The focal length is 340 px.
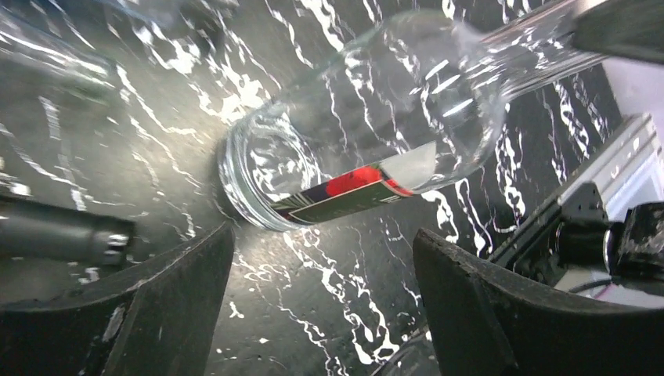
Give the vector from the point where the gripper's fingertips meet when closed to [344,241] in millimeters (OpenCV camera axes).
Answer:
(20, 28, 157)

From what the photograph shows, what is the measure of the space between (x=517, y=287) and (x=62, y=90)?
27.7 centimetres

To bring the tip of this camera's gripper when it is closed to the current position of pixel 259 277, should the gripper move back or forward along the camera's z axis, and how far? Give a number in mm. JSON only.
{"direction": "forward", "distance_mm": 124}

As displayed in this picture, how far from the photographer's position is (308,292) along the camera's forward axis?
29.1 cm

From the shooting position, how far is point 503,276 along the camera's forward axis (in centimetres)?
8.9

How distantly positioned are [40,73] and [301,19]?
19.6cm

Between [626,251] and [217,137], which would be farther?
[626,251]

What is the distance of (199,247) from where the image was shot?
111 millimetres

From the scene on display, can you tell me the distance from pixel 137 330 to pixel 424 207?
30.6cm

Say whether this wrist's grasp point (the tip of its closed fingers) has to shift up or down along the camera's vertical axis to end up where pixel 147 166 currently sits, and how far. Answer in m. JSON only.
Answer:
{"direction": "up", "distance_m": 0.036}

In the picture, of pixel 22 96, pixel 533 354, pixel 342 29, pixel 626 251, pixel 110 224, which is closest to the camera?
pixel 533 354

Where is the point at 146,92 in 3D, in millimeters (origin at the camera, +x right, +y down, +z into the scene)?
(-129, -72, 242)

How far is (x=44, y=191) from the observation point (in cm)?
21.6

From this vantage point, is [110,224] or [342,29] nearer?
[110,224]

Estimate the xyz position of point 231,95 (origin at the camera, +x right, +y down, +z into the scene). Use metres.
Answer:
(-0.075, -0.075, 0.267)

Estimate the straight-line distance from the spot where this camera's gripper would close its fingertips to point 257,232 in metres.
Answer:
0.135

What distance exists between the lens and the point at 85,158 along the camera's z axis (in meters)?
0.226

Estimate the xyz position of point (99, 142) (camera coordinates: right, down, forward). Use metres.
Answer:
(-0.155, -0.033, 0.229)

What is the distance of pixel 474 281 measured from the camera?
0.087 metres

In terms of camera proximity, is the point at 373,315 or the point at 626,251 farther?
the point at 626,251

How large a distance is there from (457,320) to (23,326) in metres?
0.096

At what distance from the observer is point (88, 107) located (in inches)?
8.95

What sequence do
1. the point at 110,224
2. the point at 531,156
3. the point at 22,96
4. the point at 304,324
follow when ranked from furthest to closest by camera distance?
the point at 531,156 → the point at 304,324 → the point at 22,96 → the point at 110,224

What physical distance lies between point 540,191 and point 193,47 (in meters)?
0.422

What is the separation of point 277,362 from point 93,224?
0.179m

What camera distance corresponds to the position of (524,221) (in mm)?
409

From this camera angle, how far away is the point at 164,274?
0.291ft
